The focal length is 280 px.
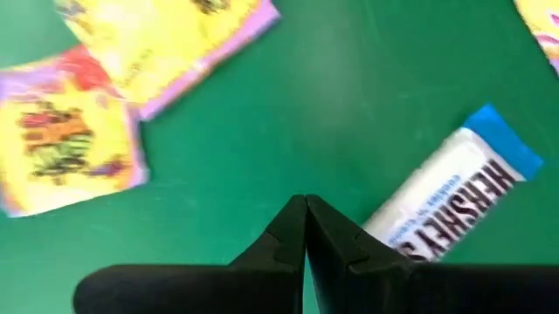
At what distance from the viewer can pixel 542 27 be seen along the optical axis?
0.114 m

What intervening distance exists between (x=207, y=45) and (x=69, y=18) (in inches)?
2.79

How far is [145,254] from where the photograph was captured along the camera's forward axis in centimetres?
13.8

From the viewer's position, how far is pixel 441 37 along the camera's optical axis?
12.1 cm

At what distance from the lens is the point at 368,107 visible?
0.125m

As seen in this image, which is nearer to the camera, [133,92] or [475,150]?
[475,150]

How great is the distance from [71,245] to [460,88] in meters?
0.200

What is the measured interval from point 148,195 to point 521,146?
16.6 centimetres

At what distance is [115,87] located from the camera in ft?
0.450

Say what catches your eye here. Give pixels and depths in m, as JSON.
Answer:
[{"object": "white-and-blue bar", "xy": [450, 194], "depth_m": 0.111}]

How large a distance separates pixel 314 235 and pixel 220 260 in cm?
6.5

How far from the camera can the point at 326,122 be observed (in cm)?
12.7

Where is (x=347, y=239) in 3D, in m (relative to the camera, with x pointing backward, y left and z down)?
(-0.069, -0.016, 0.019)

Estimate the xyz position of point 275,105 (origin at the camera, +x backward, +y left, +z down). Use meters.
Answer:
(-0.131, 0.003, -0.025)

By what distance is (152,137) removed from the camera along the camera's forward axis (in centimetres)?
13.9

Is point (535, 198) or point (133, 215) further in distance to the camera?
point (133, 215)

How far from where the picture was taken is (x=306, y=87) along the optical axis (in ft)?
0.424
